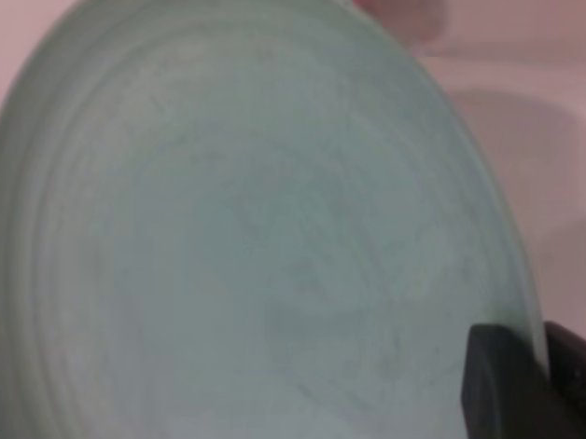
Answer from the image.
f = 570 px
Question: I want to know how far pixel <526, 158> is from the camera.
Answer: The depth of pixel <526, 158> is 26.1 cm.

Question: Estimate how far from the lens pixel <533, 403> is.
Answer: In this image, the depth of pixel <533, 403> is roughly 9.4 cm.

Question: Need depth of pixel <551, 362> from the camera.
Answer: In this image, the depth of pixel <551, 362> is roughly 10.8 cm.

